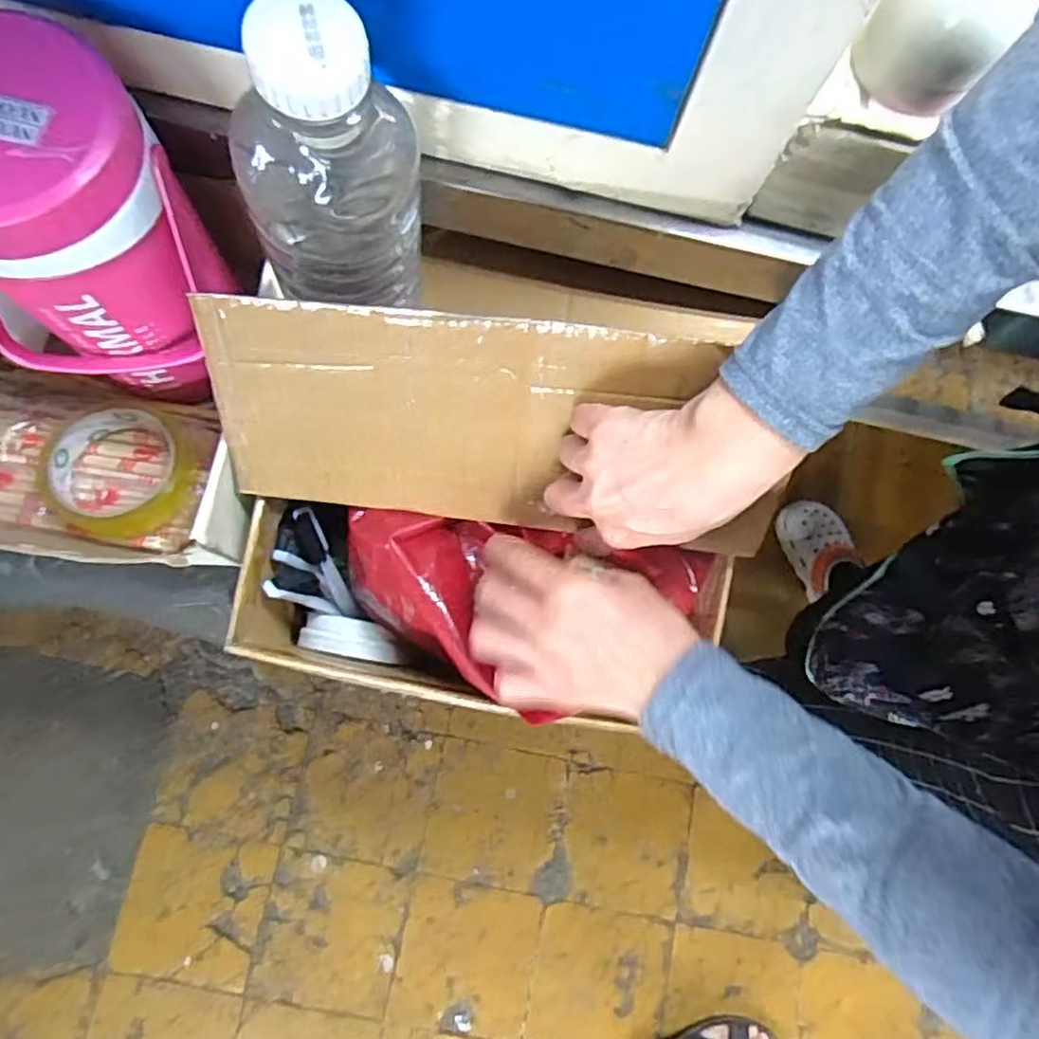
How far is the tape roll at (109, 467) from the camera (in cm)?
48.2
